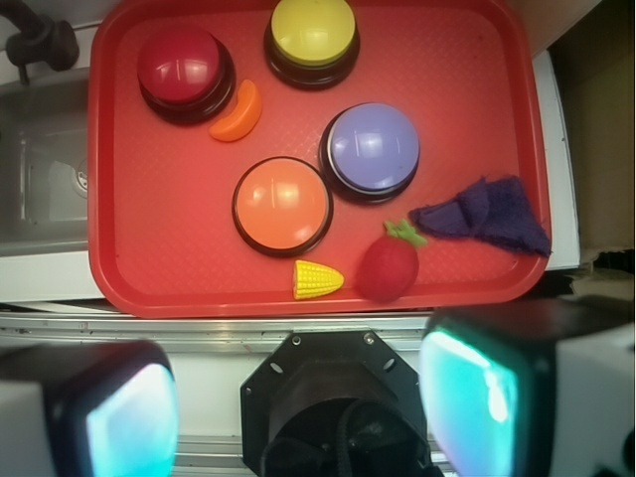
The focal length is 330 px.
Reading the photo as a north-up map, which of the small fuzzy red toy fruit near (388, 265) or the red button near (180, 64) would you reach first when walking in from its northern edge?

The red button.

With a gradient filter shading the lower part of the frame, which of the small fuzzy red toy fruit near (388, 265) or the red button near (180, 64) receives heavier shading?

The small fuzzy red toy fruit.

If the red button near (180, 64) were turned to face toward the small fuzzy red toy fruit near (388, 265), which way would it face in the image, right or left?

Right.

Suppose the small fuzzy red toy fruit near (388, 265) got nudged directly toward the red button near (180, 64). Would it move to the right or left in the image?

Left.

